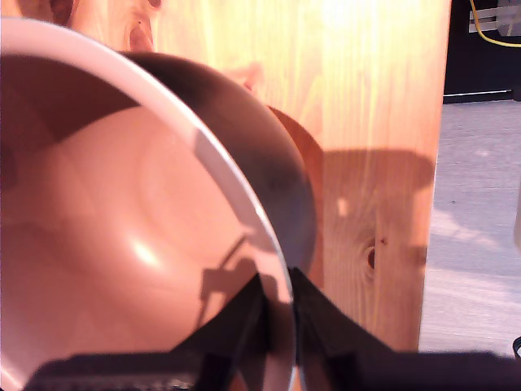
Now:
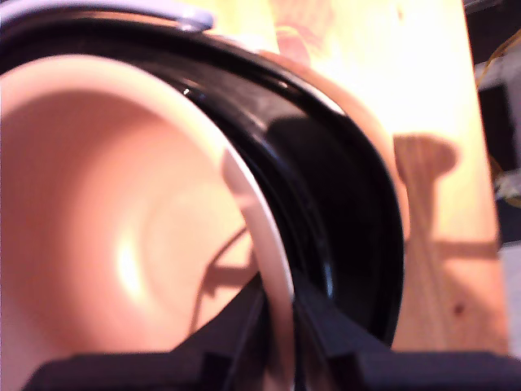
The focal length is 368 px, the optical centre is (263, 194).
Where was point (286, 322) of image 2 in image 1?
moved
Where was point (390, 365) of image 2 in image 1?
on the gripper
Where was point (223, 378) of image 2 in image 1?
on the gripper
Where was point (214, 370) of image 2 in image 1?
on the gripper
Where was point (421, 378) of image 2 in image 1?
on the gripper
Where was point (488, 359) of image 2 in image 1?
on the gripper
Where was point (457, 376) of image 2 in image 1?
on the gripper
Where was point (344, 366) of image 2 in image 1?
on the gripper
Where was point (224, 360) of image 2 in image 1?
on the gripper
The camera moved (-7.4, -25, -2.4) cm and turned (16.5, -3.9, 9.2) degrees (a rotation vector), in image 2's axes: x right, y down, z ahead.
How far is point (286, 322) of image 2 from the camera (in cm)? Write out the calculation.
In image 1: it moved, so can't triangulate
Depth by eye ≈ 10.9 cm
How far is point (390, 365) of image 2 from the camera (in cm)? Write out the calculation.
In image 1: it moves with the camera, so can't triangulate
Depth by eye ≈ 5.5 cm
